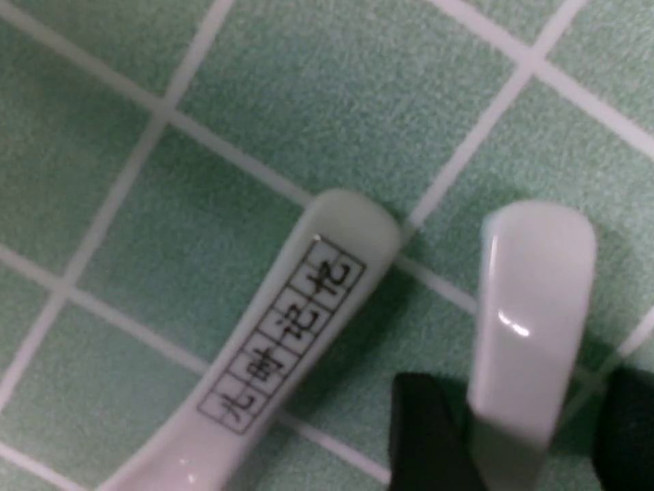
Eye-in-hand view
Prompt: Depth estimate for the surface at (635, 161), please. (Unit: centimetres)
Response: 10.8 cm.

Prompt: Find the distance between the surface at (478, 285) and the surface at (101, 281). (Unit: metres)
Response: 0.071 m.

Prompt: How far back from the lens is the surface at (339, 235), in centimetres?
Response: 10.5 cm.

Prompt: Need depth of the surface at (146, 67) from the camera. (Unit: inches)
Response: 4.1 in.

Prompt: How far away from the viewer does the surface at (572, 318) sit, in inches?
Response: 4.1 in.

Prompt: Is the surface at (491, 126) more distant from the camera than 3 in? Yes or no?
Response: Yes.

